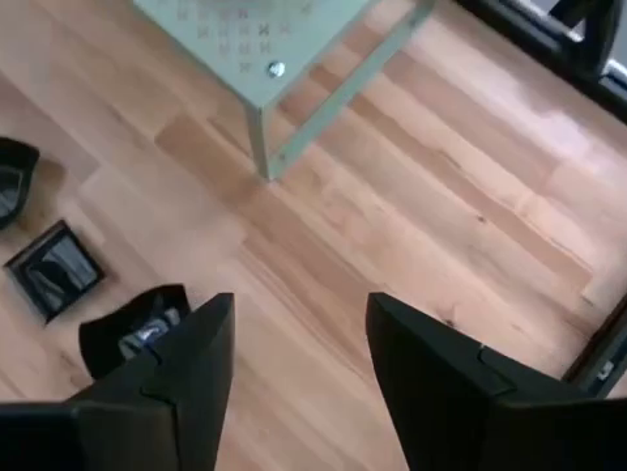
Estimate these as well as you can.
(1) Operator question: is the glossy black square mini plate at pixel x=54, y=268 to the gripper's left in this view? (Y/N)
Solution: Y
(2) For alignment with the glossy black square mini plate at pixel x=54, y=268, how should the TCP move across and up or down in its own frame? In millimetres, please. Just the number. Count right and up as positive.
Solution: (-183, -90)
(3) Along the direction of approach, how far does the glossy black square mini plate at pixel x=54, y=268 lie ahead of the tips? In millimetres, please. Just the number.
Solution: 215
